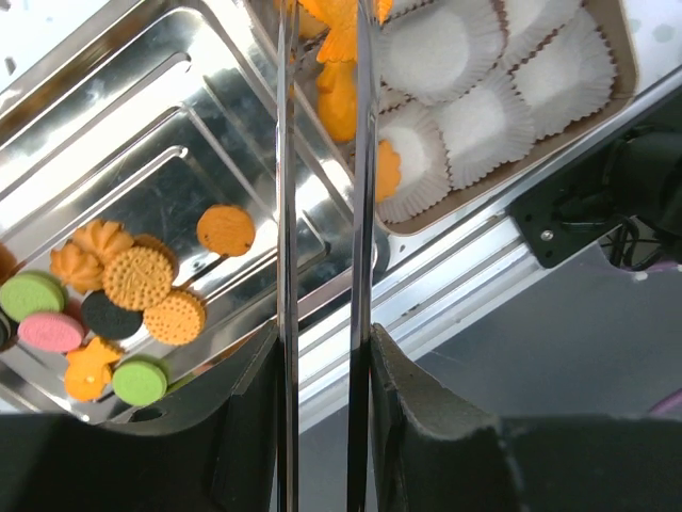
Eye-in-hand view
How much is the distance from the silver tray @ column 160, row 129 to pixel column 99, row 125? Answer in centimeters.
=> About 4.1 centimeters.
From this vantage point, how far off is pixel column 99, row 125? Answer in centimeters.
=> About 28.6 centimeters.
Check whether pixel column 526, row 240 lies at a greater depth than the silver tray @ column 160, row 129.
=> Yes.
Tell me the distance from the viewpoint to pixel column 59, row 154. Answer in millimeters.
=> About 291 millimeters.
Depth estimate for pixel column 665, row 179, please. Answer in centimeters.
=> About 25.9 centimeters.
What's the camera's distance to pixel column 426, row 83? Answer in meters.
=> About 0.290 meters.
